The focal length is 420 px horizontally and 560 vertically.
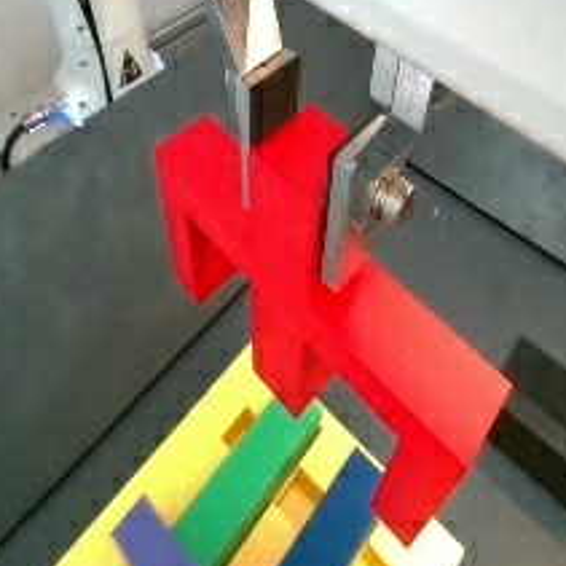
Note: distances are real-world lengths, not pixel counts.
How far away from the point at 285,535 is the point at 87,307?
25.4cm

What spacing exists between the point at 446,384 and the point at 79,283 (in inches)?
14.70

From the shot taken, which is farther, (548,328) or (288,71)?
(548,328)

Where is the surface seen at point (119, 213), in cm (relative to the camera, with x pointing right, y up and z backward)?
(-17.0, 5.4, -43.5)

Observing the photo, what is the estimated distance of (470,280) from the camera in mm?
532

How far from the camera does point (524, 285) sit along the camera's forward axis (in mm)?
526

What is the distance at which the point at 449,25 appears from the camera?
6.9 cm

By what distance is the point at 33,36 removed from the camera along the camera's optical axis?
2.429ft

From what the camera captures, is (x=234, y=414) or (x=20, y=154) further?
(x=20, y=154)

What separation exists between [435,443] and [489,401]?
22 mm

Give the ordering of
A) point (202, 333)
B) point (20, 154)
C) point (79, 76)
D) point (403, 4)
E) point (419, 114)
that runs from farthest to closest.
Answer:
point (20, 154) > point (79, 76) > point (202, 333) > point (419, 114) > point (403, 4)

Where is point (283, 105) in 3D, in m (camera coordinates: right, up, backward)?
(0.000, 0.046, -0.149)

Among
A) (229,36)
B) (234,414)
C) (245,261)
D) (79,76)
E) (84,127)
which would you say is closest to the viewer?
(229,36)

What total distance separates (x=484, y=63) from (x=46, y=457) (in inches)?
17.17

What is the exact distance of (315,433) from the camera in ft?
1.19

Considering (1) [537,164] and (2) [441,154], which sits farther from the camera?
(2) [441,154]

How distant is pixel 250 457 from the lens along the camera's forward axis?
1.081 ft

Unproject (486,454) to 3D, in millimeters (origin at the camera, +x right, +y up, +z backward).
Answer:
(203, -129, -414)

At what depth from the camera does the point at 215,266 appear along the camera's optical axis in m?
0.24

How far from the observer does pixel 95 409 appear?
414 mm

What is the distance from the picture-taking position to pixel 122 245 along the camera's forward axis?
43.6 centimetres

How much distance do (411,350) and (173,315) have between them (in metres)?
0.36

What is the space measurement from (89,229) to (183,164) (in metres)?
0.27
